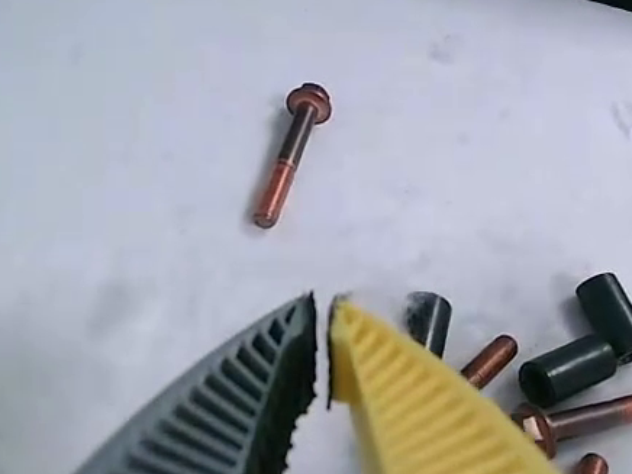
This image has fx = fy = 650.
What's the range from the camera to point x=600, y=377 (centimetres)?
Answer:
about 23.4 centimetres
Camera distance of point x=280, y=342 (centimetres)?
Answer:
about 11.8 centimetres
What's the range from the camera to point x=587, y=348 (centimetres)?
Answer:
about 23.6 centimetres
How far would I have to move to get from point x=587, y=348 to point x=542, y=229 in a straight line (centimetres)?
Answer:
about 6.7 centimetres
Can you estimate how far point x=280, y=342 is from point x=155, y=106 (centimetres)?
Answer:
about 19.0 centimetres
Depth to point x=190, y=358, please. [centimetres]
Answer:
about 21.9 centimetres
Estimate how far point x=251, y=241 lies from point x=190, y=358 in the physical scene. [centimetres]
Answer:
about 5.2 centimetres
